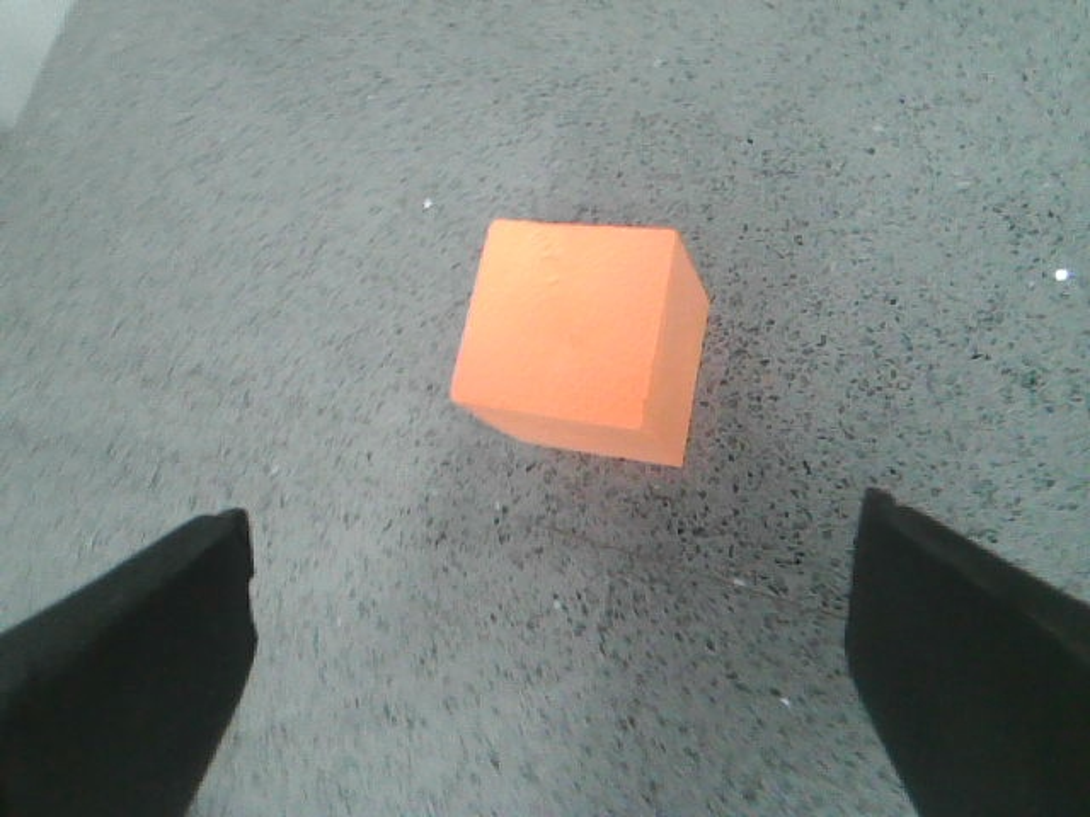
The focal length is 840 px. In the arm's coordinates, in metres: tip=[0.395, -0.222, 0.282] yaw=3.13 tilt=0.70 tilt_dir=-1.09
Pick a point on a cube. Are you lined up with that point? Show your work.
Cube: at (588, 315)
Where the gripper would land if it went straight down: (719, 604)
Gap right in the picture: about -0.025 m
Gap up in the picture: about 0.077 m
Picture right, in the arm's axes = (cos(yaw), sin(yaw)) = (cos(3.13), sin(3.13)) = (-1.000, 0.012)
Picture up, in the arm's axes = (-sin(yaw), cos(yaw)) = (-0.012, -1.000)
Move = gap right * picture right + gap up * picture up = -0.025 * (-1.000, 0.012) + 0.077 * (-0.012, -1.000) = (0.024, -0.077) m
Goal = tip + move = (0.395, -0.222) + (0.024, -0.077) = (0.419, -0.299) m
Length of the move = sqrt(0.024^2 + (-0.077)^2) = 0.081 m
Lined up (within 0.02 m)? 0.081 >= 0.02, so no
